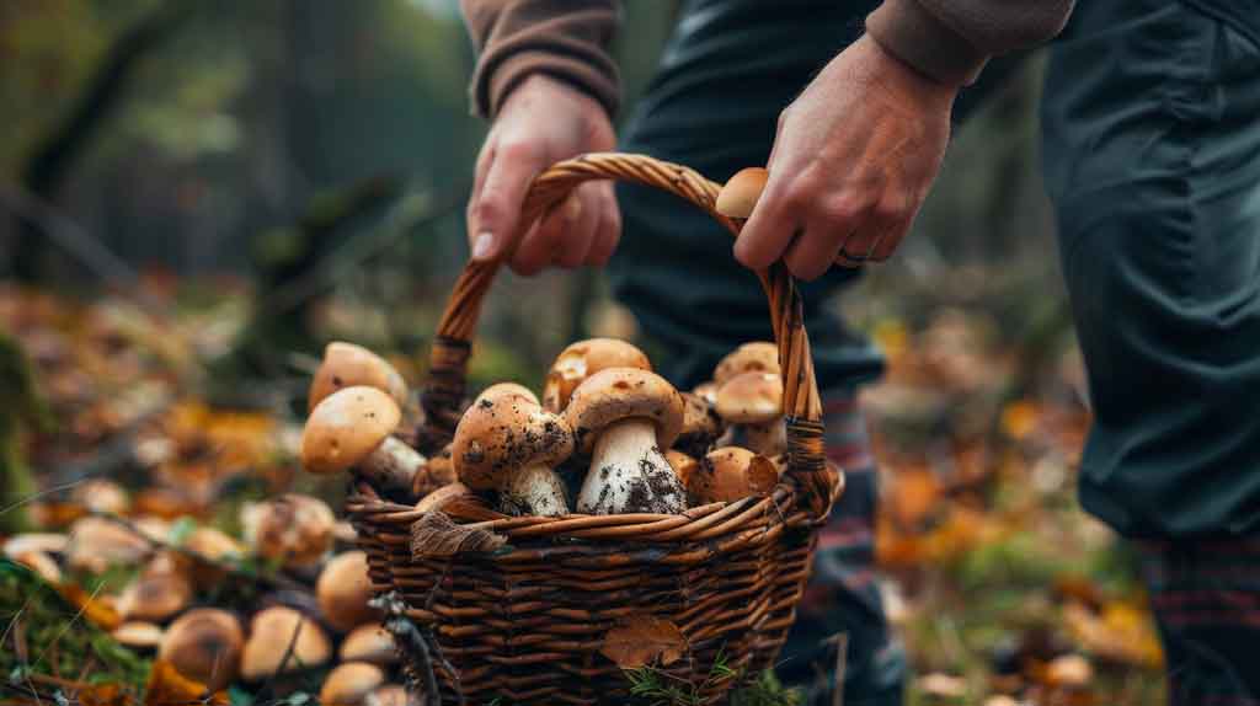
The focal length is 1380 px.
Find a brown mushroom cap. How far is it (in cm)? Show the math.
Position in the image: (507, 439)
Opposite edges: (452, 453), (567, 424)
Size in pixels = √((567 - 452)² + (453 - 424)²) = 119 px
Actual size ≈ 5.6 cm
Depth = focal length · actual size / size in pixels = 1380 · 5.6 / 119 = 64.9 cm
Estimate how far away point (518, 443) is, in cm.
64.7
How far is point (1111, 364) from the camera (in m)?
0.77
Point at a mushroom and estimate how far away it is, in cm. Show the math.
Position in the image: (628, 442)
Opposite edges: (619, 368), (636, 511)
Size in pixels = √((636 - 619)² + (511 - 368)²) = 144 px
Actual size ≈ 7.0 cm
Depth = focal length · actual size / size in pixels = 1380 · 7.0 / 144 = 67.1 cm
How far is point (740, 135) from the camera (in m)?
0.90
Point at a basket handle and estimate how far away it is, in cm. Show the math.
Position in the image: (697, 194)
Opposite edges: (470, 262), (810, 372)
Size in pixels = √((810 - 470)² + (372 - 262)²) = 357 px
Actual size ≈ 17.9 cm
Depth = focal length · actual size / size in pixels = 1380 · 17.9 / 357 = 69.2 cm
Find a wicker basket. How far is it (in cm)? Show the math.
Position in the image: (597, 557)
Opposite edges: (427, 698), (805, 335)
Size in pixels = √((805 - 427)² + (698 - 335)²) = 524 px
Actual size ≈ 24.5 cm
Depth = focal length · actual size / size in pixels = 1380 · 24.5 / 524 = 64.5 cm
